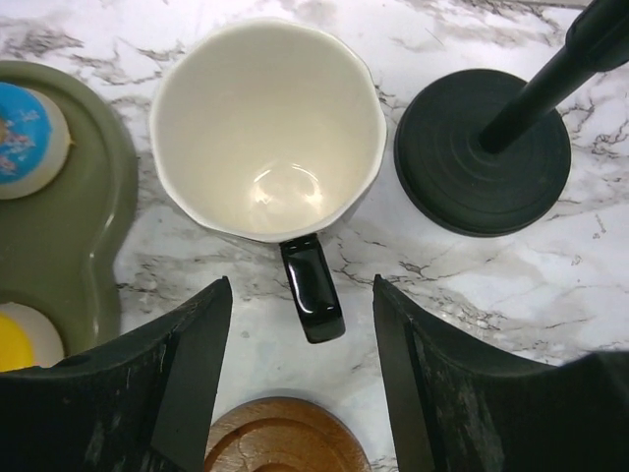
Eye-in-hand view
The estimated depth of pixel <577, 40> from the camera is 141 mm.
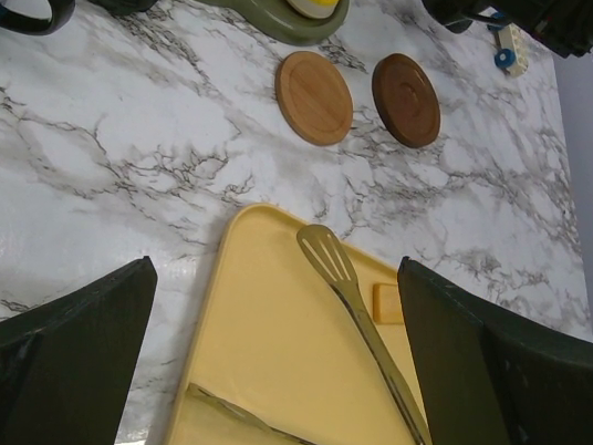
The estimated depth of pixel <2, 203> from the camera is 233 mm.
